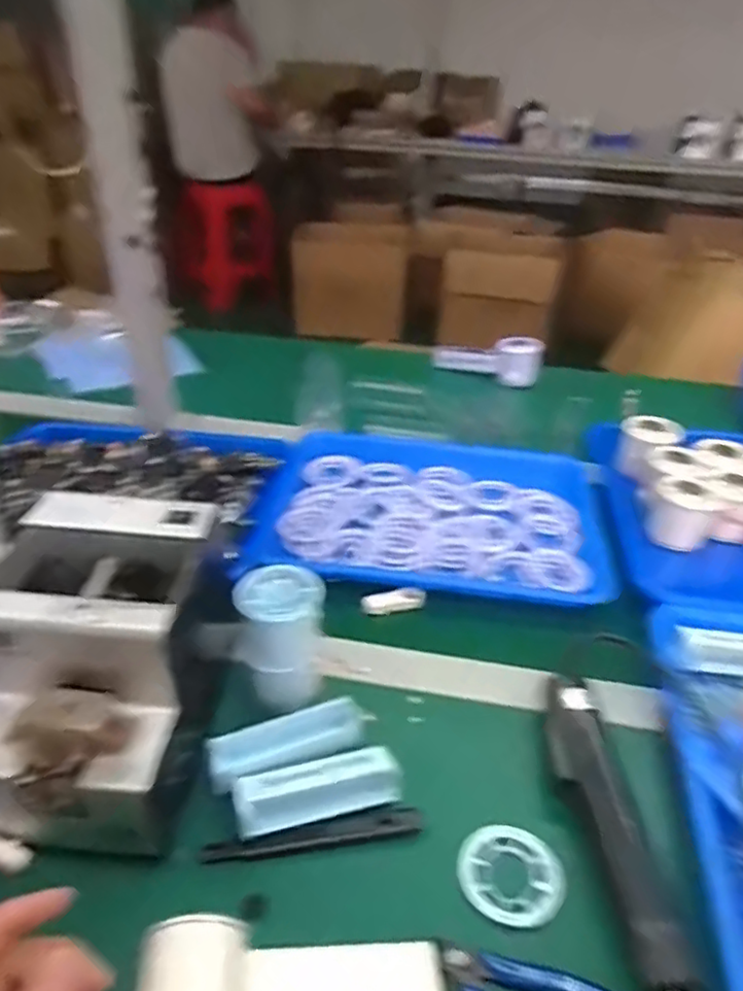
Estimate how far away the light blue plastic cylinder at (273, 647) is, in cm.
49.7
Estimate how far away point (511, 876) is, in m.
0.413
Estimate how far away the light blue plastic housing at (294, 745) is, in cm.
46.3
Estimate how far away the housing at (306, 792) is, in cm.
43.9
